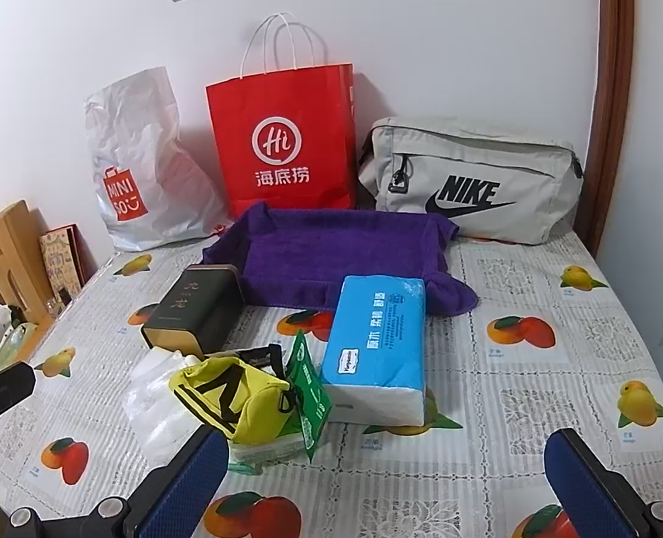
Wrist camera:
[INFO] the dark tea tin at pixel (195, 308) camera depth: 38.8 centimetres
[INFO] the dark tea tin at pixel (195, 308) → pixel (264, 264) length: 18.1 centimetres
[INFO] the purple towel at pixel (331, 248) camera distance: 57.8 centimetres
[INFO] depth order pixel (437, 256) vs the green packet at pixel (308, 389) - farther: pixel (437, 256)
[INFO] the blue tissue pack at pixel (376, 346) ↔ the green packet at pixel (308, 389) distance: 6.9 centimetres
